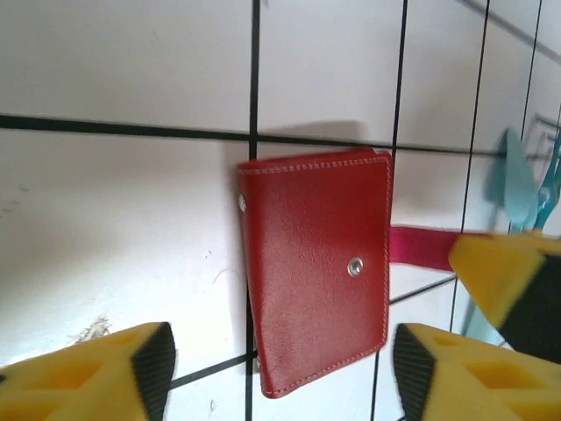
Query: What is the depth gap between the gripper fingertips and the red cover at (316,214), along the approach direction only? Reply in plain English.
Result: Looks like 6.8 cm.
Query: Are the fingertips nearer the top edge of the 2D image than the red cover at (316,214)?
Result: No.
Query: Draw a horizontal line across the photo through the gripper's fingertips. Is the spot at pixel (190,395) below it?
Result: Yes.
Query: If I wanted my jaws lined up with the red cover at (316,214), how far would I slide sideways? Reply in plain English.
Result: For the red cover at (316,214): 1.5 cm right.
